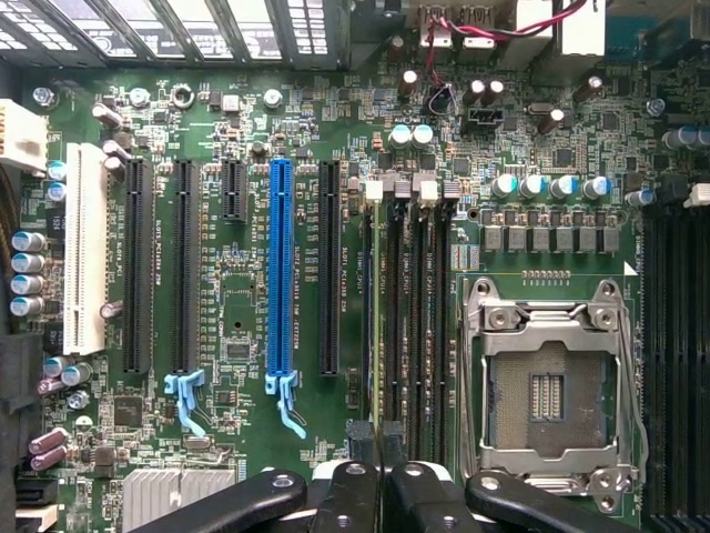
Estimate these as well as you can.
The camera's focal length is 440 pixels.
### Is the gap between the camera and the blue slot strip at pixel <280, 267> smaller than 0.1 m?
nope

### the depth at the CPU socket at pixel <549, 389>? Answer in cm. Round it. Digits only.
19

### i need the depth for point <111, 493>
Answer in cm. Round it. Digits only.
19

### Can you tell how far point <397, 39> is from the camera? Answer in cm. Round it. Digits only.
18

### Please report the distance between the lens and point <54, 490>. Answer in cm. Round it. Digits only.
19

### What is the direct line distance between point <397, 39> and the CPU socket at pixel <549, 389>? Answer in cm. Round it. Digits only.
17

